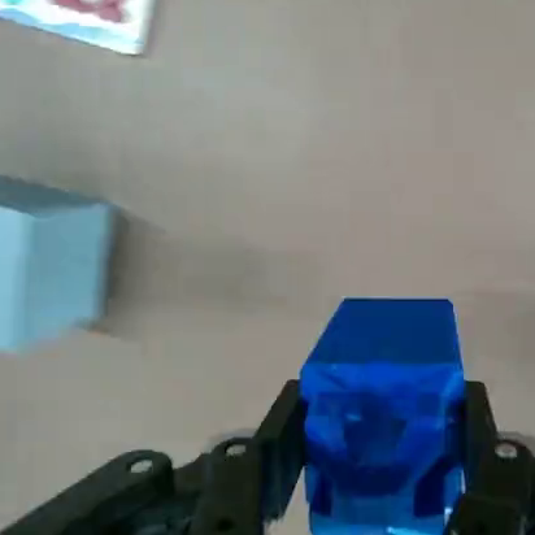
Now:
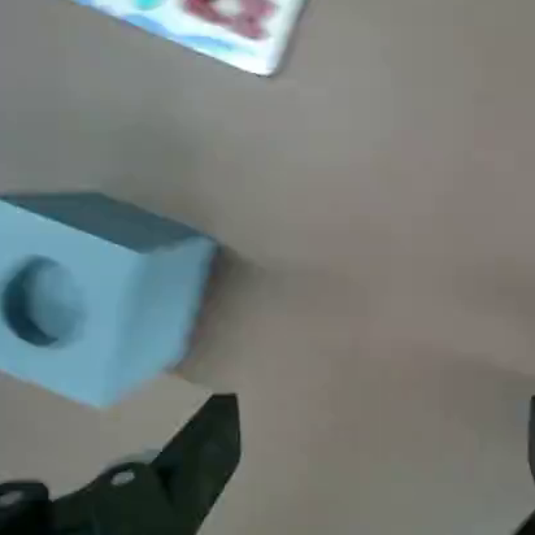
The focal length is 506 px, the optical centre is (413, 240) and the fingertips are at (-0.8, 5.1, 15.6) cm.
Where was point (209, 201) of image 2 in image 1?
[102, 173]
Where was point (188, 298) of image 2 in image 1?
[93, 259]
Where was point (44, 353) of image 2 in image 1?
out of view
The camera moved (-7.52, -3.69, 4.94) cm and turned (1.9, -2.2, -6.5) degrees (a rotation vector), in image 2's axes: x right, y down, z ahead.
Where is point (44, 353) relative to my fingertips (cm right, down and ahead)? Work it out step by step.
Match in image 1: out of view, so can't triangulate
Estimated depth ≈ 26.7 cm
Right of the camera ≈ -19.7 cm
Down from the camera ≈ 6.0 cm
Offset = (right, down, depth) − fingertips = (-19.7, 6.0, 26.7) − (-0.8, 5.1, 15.6) = (-18.9, 0.9, 11.1) cm
Between the fingers? no
